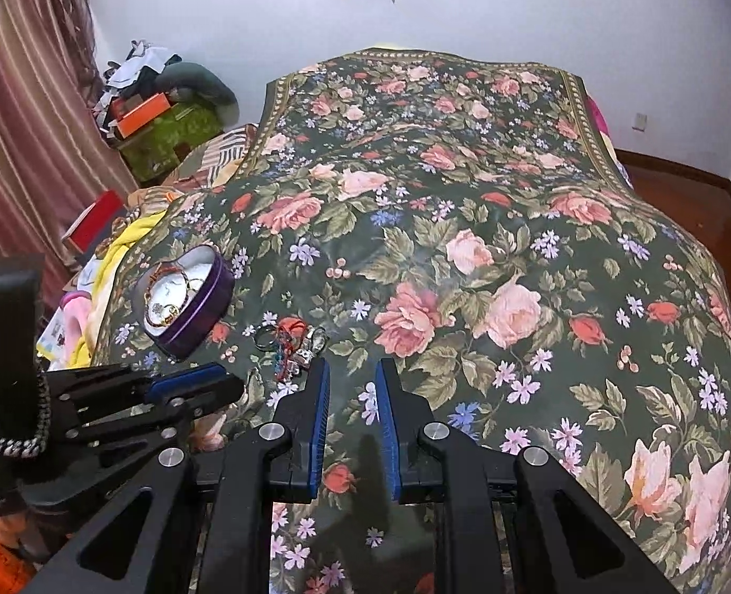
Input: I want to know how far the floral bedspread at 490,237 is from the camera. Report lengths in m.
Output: From where the picture was taken, the floral bedspread at 490,237 is about 0.233 meters away.
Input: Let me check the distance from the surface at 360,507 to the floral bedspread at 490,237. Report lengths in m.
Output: A straight line from the surface at 360,507 to the floral bedspread at 490,237 would be 0.202 meters long.
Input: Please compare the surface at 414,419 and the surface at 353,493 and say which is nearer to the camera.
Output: In the depth comparison of the surface at 414,419 and the surface at 353,493, the closer one is the surface at 414,419.
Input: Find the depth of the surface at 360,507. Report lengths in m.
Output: The surface at 360,507 lies at roughly 0.138 meters from the camera.
